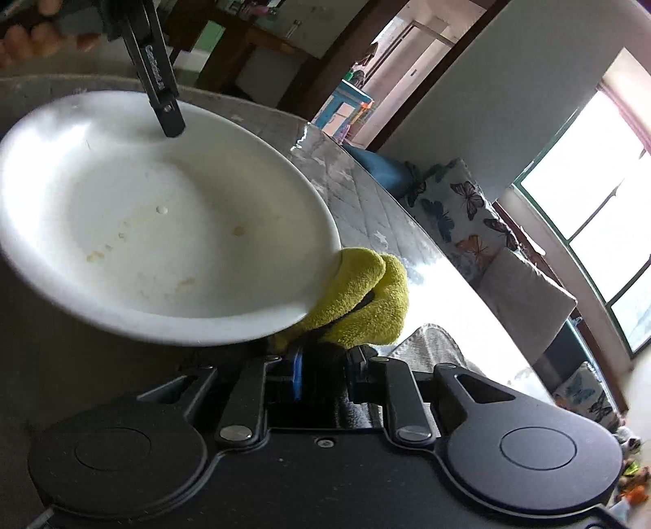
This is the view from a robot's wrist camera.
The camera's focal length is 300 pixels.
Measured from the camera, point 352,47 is 1906 millimetres away.
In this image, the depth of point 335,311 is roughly 134 millimetres.
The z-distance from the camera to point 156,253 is 155 millimetres.
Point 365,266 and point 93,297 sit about 123 millimetres from each other.
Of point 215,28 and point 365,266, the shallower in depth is point 365,266.
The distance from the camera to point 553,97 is 1247 millimetres.
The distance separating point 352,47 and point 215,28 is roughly 2153 millimetres.
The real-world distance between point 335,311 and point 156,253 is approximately 107 millimetres.
